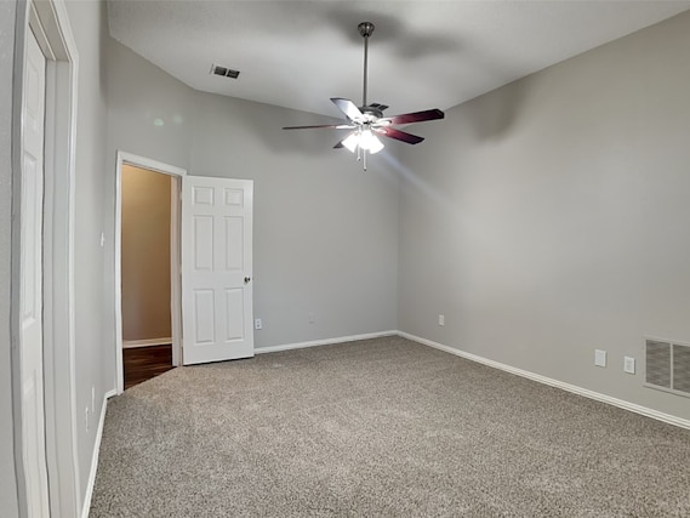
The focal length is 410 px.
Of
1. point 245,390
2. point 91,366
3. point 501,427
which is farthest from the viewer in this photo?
point 245,390

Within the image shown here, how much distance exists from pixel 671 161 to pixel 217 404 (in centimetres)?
394

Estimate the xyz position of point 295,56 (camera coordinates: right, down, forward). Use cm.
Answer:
(-45, -183, 374)

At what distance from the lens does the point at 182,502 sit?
206 cm

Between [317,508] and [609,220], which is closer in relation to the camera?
[317,508]

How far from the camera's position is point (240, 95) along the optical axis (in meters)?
4.68

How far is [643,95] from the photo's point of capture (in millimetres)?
3209

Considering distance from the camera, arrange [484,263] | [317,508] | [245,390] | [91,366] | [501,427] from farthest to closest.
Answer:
[484,263], [245,390], [501,427], [91,366], [317,508]

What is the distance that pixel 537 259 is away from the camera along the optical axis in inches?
157

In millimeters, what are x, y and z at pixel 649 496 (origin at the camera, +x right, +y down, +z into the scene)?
(1571, 1226, 2123)

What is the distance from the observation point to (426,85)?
14.3 ft

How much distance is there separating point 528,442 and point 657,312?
148cm

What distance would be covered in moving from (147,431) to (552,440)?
2.73m

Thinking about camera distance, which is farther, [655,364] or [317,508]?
[655,364]

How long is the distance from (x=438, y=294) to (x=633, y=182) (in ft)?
8.03

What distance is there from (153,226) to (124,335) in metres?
1.47

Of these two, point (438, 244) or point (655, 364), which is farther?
point (438, 244)

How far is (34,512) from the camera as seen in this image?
149 cm

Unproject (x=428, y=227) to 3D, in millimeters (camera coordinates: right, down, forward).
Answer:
(1078, -407, 5320)

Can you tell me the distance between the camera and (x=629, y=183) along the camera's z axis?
3288mm

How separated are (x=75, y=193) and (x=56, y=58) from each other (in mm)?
547

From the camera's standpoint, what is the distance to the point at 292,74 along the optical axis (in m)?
4.12

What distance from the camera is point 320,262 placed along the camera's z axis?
5.36 metres
